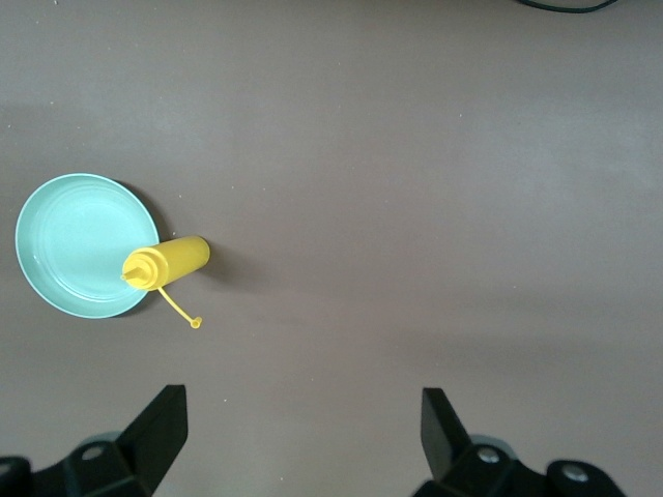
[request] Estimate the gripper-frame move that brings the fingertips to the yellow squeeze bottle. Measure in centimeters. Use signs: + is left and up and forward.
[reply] 17.2, 1.3, 24.4
